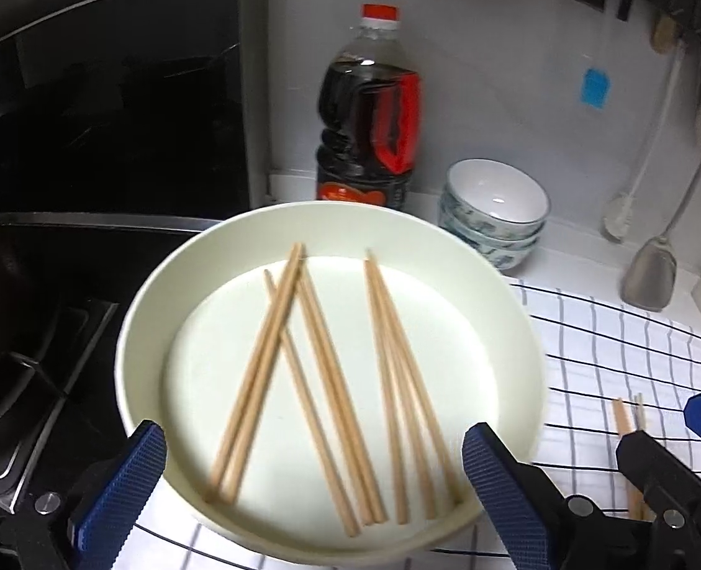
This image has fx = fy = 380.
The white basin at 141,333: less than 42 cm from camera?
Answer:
Yep
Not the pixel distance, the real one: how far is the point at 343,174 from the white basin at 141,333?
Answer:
227 mm
